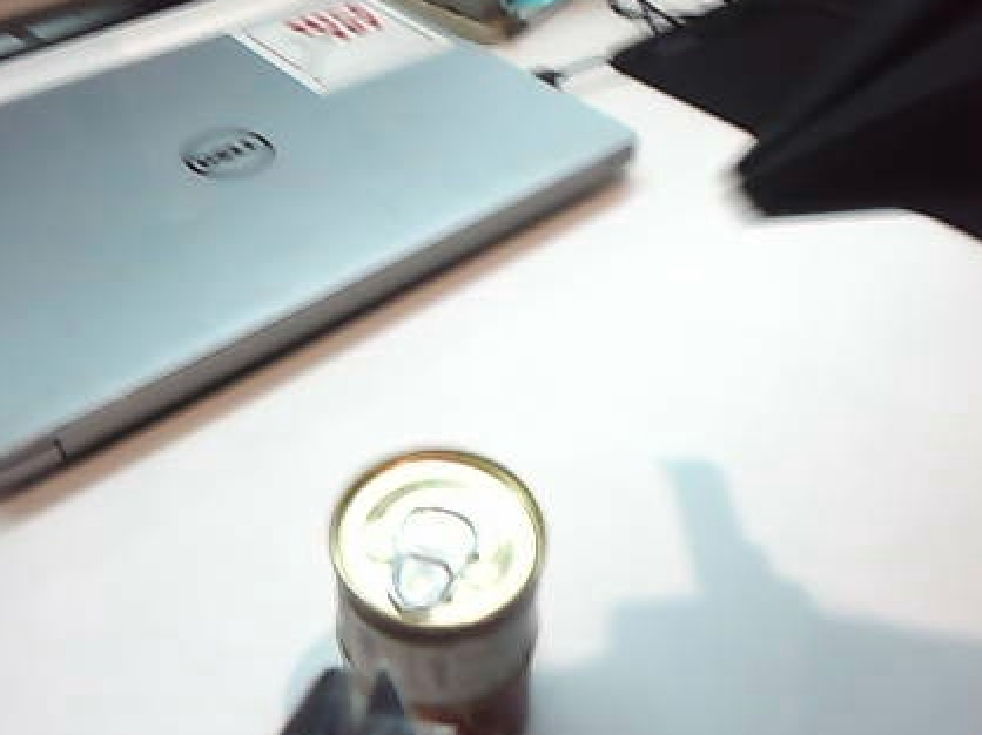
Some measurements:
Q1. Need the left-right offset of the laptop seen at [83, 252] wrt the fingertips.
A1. 14.5 cm left.

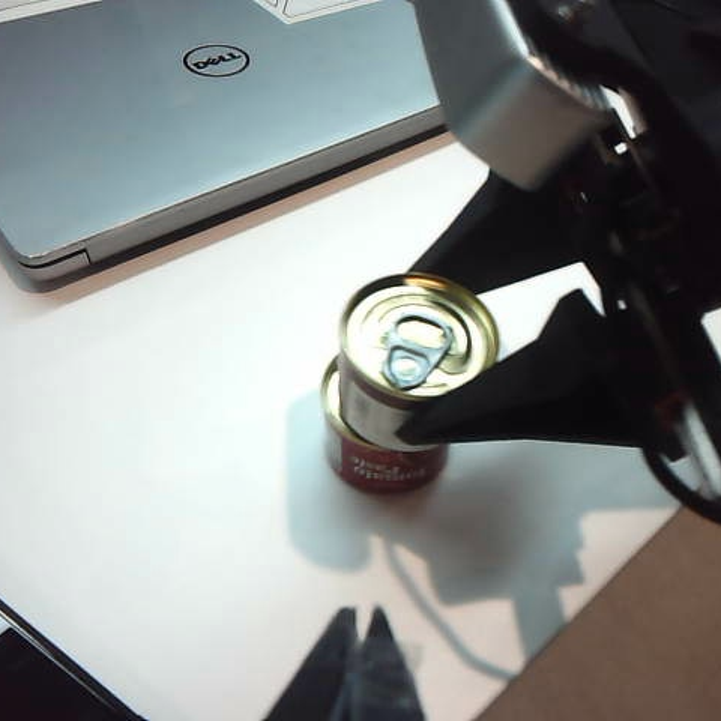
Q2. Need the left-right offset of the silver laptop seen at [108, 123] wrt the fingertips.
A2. 16.4 cm left.

